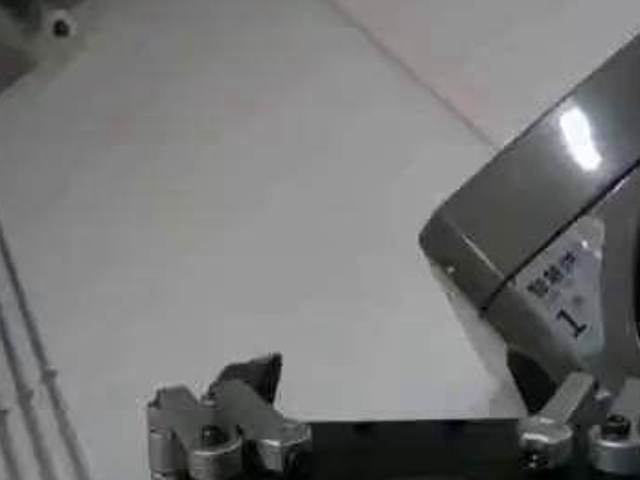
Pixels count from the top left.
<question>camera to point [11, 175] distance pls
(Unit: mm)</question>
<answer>2376 mm</answer>
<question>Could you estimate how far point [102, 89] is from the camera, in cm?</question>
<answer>242.0 cm</answer>
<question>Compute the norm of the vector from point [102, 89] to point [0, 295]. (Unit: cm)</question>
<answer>86.0 cm</answer>
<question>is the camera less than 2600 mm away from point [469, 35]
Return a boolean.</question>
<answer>true</answer>
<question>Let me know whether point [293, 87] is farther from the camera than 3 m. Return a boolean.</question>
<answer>false</answer>
